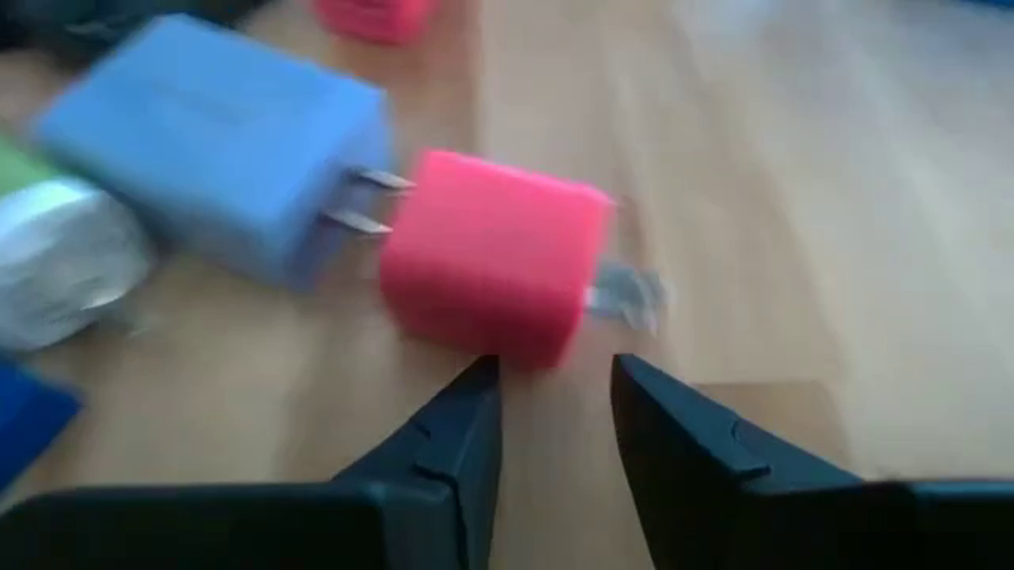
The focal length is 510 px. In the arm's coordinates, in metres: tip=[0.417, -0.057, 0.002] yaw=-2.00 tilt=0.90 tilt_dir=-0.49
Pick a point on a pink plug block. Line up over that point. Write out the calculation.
Pink plug block: pixel (495, 252)
Going straight down, the gripper lands at: (565, 373)
Error right in the image ≈ -0.017 m
Error up in the image ≈ 0.014 m
Image right, in the arm's axes = (cos(yaw), sin(yaw)) = (cos(-2.00), sin(-2.00)) = (-0.416, -0.909)
Image up, in the arm's axes = (-sin(yaw), cos(yaw)) = (0.909, -0.416)
Move = error right × image right + error up × image up = -0.017 × (-0.416, -0.909) + 0.014 × (0.909, -0.416) = (0.020, 0.010) m
Goal = tip + move = (0.417, -0.057) + (0.020, 0.010) = (0.437, -0.047) m
Length of the move = √(0.020² + 0.010²) = 0.022 m
Lined up before the move (within 0.02 m)? 0.022 ≥ 0.02, so no
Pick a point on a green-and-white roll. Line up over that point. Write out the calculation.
Green-and-white roll: pixel (46, 252)
Going straight down, the gripper lands at: (565, 373)
Error right in the image ≈ -0.099 m
Error up in the image ≈ 0.013 m
Image right, in the arm's axes = (cos(yaw), sin(yaw)) = (cos(-2.00), sin(-2.00)) = (-0.416, -0.909)
Image up, in the arm's axes = (-sin(yaw), cos(yaw)) = (0.909, -0.416)
Move = error right × image right + error up × image up = -0.099 × (-0.416, -0.909) + 0.013 × (0.909, -0.416) = (0.053, 0.085) m
Goal = tip + move = (0.417, -0.057) + (0.053, 0.085) = (0.470, 0.028) m
Length of the move = √(0.053² + 0.085²) = 0.100 m
Lined up before the move (within 0.02 m)? 0.100 ≥ 0.02, so no
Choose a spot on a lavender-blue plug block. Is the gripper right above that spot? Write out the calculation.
Lavender-blue plug block: pixel (222, 151)
Going straight down, the gripper lands at: (565, 373)
Error right in the image ≈ -0.075 m
Error up in the image ≈ 0.038 m
Image right, in the arm's axes = (cos(yaw), sin(yaw)) = (cos(-2.00), sin(-2.00)) = (-0.416, -0.909)
Image up, in the arm's axes = (-sin(yaw), cos(yaw)) = (0.909, -0.416)
Move = error right × image right + error up × image up = -0.075 × (-0.416, -0.909) + 0.038 × (0.909, -0.416) = (0.066, 0.052) m
Goal = tip + move = (0.417, -0.057) + (0.066, 0.052) = (0.483, -0.005) m
Length of the move = √(0.066² + 0.052²) = 0.084 m
Lined up (within 0.02 m)? 0.084 ≥ 0.02, so no
